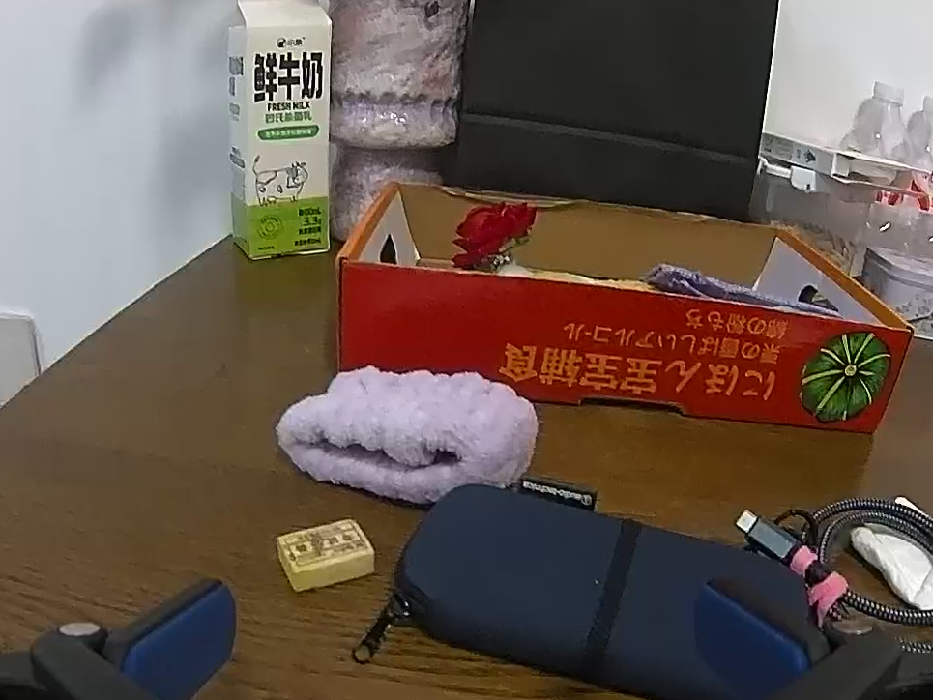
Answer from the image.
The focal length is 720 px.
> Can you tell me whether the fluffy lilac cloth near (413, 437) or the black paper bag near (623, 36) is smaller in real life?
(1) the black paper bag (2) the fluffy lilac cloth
2
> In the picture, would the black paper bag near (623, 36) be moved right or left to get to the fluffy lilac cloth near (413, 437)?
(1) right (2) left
2
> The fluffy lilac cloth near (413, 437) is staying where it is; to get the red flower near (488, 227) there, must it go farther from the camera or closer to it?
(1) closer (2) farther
1
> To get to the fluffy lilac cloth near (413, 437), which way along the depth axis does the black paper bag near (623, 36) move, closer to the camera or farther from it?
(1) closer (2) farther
1
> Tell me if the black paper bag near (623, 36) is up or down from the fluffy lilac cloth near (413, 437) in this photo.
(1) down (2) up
2
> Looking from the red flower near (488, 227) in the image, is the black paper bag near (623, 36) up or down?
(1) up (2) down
1
